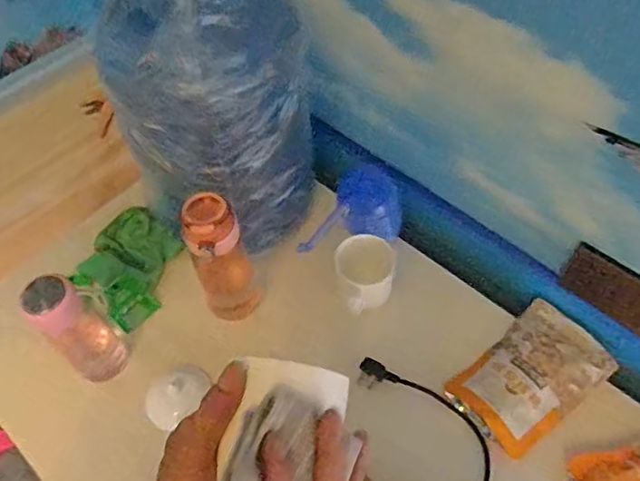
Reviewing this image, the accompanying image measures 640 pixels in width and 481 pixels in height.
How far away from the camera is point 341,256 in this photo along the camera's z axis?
81.5 cm

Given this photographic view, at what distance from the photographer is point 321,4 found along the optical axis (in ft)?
2.629

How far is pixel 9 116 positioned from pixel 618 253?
1337mm

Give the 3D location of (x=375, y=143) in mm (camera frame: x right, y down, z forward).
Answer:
(88, -152, 894)

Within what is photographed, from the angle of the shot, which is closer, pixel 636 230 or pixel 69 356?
pixel 636 230

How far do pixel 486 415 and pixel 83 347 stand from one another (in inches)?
21.52

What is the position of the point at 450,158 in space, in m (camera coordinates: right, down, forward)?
(0.191, -0.121, 0.837)

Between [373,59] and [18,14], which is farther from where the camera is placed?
[18,14]

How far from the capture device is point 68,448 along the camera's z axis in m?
1.000

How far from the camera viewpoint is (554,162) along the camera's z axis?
0.709 m

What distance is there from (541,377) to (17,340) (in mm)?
803

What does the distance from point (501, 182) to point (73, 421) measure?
2.691 feet

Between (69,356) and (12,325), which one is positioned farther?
(12,325)

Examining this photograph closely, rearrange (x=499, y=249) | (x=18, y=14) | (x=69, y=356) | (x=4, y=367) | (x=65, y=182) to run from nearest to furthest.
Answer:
(x=69, y=356), (x=499, y=249), (x=4, y=367), (x=18, y=14), (x=65, y=182)

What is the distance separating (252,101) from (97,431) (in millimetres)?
698

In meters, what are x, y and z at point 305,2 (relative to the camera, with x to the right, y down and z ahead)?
(-0.021, -0.334, 0.799)

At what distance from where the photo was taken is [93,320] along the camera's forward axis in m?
0.784

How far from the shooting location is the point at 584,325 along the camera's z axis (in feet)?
2.625

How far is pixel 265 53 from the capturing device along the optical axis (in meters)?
0.647

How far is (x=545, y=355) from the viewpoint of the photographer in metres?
0.786

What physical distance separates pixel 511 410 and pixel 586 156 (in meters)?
0.331

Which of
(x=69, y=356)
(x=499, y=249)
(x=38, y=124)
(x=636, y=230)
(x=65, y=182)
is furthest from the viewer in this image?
(x=65, y=182)

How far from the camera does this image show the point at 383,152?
2.923 ft
